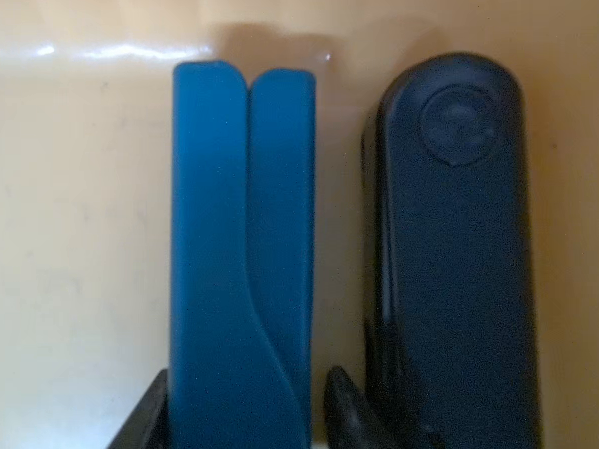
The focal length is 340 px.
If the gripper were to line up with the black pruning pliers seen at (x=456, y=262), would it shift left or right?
right
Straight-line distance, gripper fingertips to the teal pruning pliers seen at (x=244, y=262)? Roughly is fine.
~0.04 m
